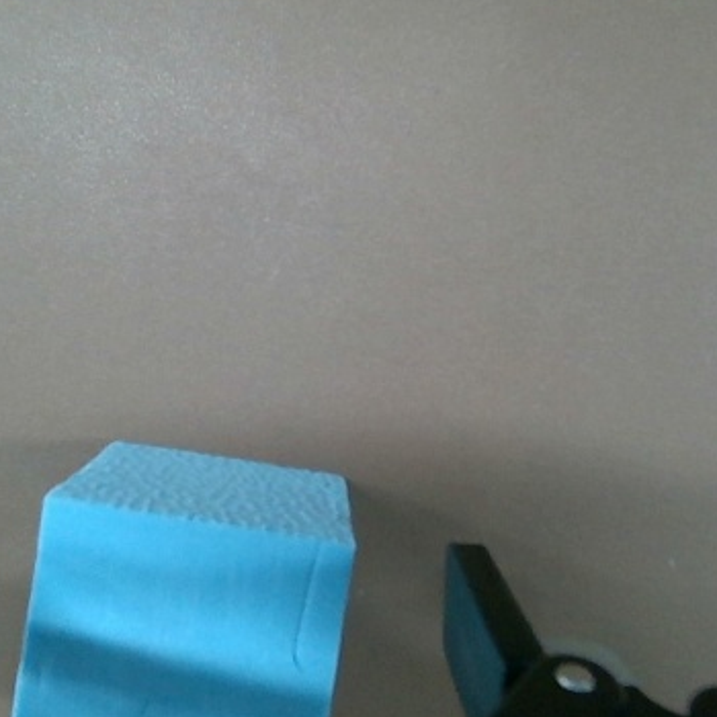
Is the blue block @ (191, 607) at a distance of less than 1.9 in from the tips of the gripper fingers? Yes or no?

Yes.

